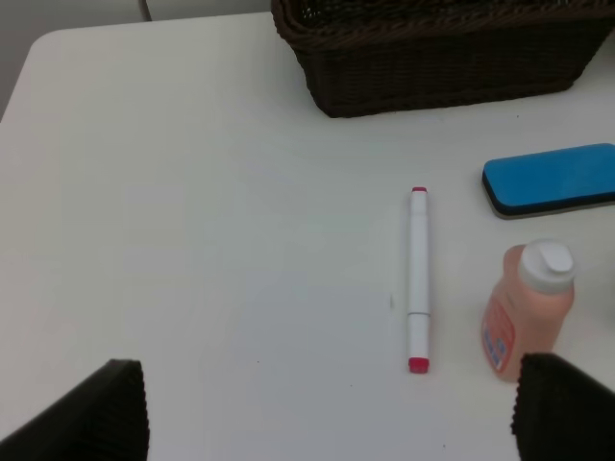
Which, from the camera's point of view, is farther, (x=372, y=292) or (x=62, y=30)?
(x=62, y=30)

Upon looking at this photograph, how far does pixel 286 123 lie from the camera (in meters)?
0.533

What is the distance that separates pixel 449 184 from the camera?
475mm

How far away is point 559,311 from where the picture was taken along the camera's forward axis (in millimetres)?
302

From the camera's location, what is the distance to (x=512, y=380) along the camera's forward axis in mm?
367

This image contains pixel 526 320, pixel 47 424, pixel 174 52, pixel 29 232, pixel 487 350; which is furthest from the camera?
pixel 174 52

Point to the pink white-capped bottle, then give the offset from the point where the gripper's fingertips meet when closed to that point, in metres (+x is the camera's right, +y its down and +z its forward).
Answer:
[528,308], offset (0.110, 0.009, 0.182)

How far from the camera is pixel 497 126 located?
514mm

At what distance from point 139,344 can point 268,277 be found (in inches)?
3.95

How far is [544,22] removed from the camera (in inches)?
17.51

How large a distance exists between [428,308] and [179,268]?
18.6 cm

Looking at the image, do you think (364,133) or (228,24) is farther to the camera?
(228,24)

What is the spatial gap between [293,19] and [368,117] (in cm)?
12.2

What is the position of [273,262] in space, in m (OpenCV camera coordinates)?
(-0.029, 0.022, 0.437)

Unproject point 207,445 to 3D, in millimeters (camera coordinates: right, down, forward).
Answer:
(-64, 128, 356)

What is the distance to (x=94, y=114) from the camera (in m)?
0.556

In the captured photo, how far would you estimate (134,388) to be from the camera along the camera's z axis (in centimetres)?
11.5

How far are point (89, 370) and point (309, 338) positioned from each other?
0.148m

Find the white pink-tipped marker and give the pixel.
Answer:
[419, 278]
